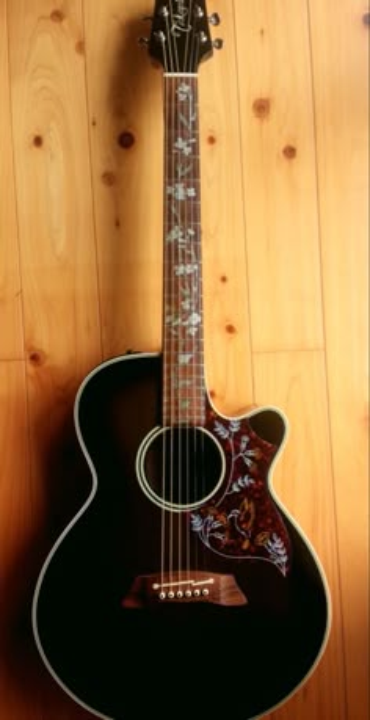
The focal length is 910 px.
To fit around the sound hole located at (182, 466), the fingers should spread 10 cm.
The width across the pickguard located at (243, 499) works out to 10 cm.
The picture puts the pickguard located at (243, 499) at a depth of 115 cm.
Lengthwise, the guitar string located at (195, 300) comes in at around 68 cm.
